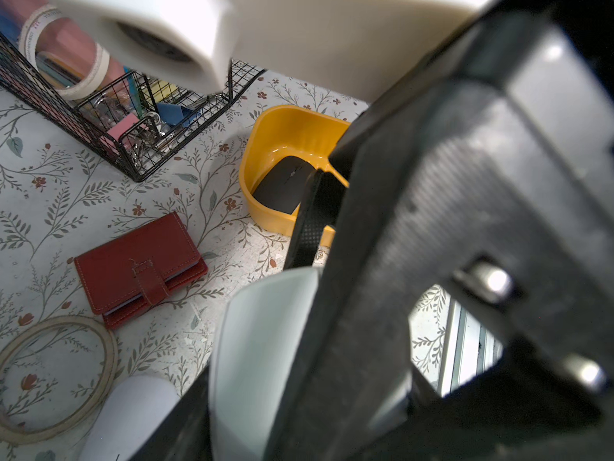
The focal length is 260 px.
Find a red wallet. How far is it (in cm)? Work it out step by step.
Position in the image: (130, 271)
Endpoints: (121, 236), (157, 303)
Apparent size = √((157 - 121)² + (303 - 236)²) = 76 px
Physical size ≈ 7.9 cm
Depth = focal length × physical size / apparent size = 260 × 7.9 / 76 = 27.0 cm
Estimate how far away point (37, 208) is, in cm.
29.0
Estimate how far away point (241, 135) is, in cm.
39.7
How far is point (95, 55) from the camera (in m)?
0.283
